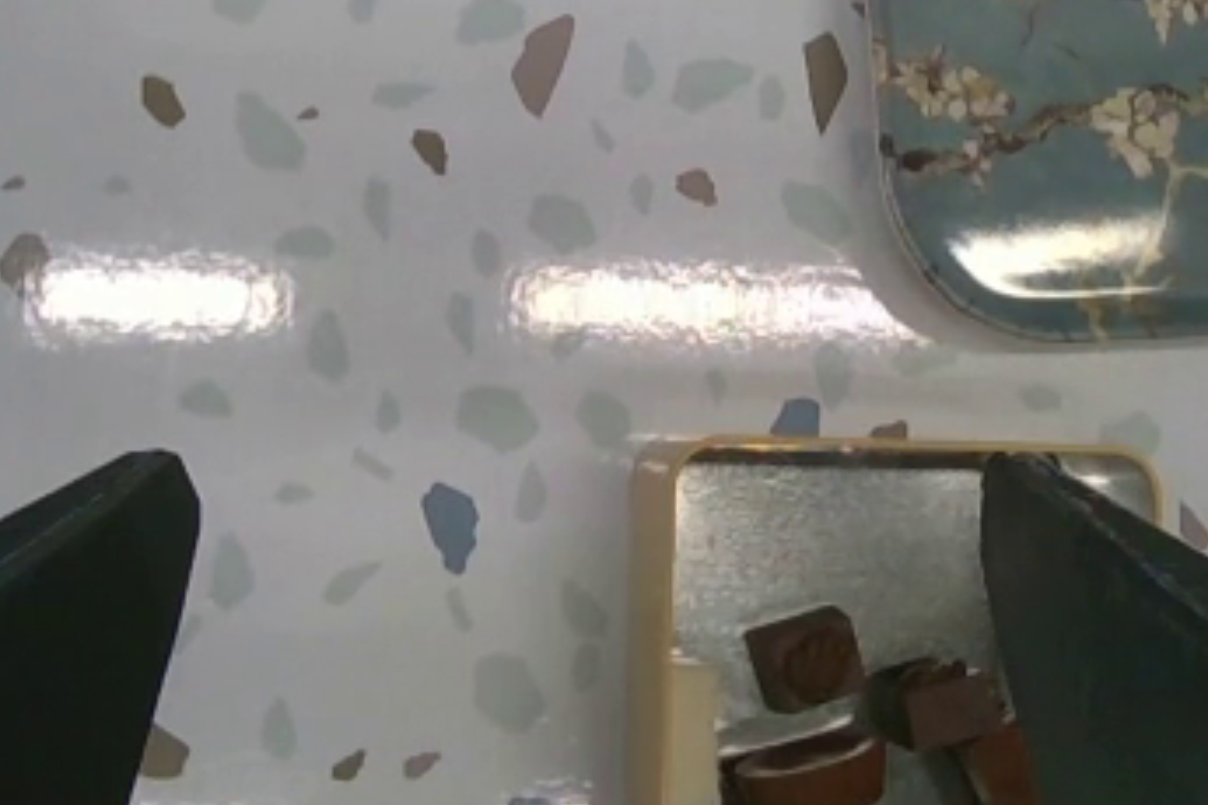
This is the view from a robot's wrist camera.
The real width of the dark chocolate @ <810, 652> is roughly 2.4 cm.
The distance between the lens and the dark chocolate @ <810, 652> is 32.3 cm.
